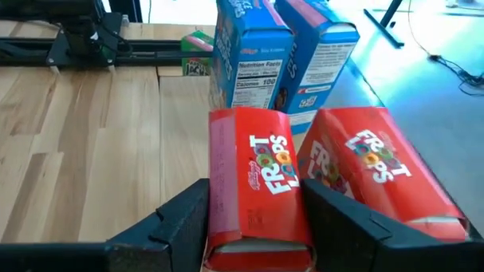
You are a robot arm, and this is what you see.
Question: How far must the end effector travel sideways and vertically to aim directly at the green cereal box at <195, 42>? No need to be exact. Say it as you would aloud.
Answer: left: three inches, up: two inches

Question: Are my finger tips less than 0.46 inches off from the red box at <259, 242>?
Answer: no

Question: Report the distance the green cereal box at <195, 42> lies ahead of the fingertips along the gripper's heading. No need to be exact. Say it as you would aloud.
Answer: fourteen inches

